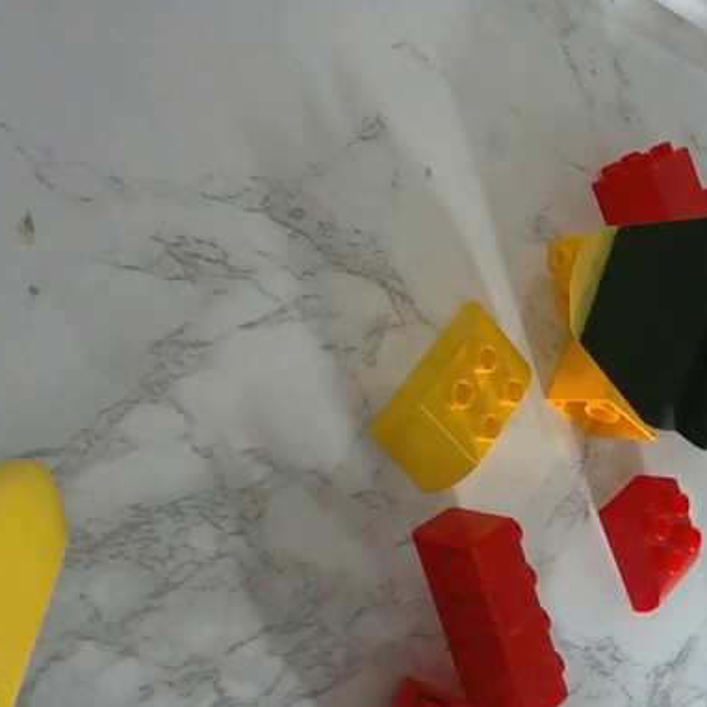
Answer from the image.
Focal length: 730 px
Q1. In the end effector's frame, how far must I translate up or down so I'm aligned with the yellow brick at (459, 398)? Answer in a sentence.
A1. The up/down move of the end effector in its own frame that lines it up with the yellow brick at (459, 398) is 7.8 centimeters down.

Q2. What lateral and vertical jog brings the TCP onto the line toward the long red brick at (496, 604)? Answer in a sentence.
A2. Move 2.1 centimeters to the right and 12.3 centimeters down to align with the long red brick at (496, 604).

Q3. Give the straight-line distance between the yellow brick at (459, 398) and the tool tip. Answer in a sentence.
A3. I estimate 14.2 centimeters.

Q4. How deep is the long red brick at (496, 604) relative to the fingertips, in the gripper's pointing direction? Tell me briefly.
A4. 7.5 centimeters.

